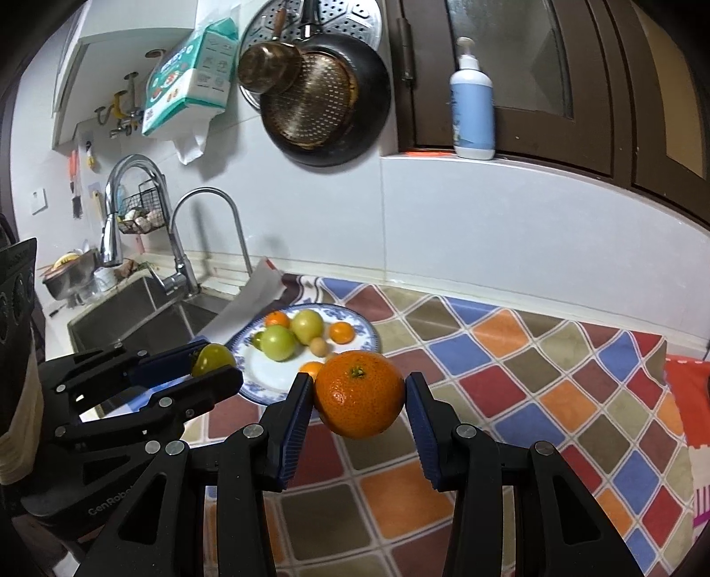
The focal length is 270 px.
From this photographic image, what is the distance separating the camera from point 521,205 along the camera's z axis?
12.04 inches

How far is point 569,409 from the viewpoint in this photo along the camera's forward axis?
0.244 metres

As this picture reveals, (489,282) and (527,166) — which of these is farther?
(489,282)

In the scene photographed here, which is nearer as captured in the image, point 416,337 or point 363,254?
point 416,337

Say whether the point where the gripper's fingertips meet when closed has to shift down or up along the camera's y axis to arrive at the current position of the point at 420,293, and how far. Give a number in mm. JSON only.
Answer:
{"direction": "up", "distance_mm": 54}

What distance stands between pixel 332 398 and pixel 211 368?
0.080 m

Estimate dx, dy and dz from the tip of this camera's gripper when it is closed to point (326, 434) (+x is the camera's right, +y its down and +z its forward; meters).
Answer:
(-0.036, 0.101, 0.139)

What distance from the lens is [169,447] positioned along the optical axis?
0.203 ft

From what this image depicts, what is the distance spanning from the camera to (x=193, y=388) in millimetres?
113

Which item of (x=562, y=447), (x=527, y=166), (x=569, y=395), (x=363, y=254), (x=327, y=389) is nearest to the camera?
(x=327, y=389)

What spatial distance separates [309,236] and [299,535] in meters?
0.457

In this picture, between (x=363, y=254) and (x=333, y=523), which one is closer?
(x=333, y=523)

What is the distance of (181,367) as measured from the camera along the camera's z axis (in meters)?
0.142

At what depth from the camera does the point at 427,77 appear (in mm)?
310

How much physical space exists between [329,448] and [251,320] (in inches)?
11.34

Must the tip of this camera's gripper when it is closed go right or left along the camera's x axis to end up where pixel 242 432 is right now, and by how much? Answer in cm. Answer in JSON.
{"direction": "left", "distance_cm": 3.9}

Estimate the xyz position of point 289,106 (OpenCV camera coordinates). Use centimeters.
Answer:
(-10.3, -29.5, 31.8)

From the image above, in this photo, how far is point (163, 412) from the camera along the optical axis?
0.293 feet

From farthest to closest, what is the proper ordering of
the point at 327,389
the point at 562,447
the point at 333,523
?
the point at 562,447 → the point at 333,523 → the point at 327,389

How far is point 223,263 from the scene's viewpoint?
634 millimetres

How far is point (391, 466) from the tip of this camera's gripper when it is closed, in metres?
0.159

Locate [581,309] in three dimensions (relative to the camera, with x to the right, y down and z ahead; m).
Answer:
(0.344, 0.006, 0.322)

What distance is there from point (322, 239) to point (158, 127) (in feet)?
1.415

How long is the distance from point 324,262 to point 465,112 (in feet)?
1.161

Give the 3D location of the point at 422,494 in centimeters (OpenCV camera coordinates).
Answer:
(5.7, 17.2, 20.1)

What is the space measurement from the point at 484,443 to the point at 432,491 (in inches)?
7.39

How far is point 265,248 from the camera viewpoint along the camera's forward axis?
553 mm
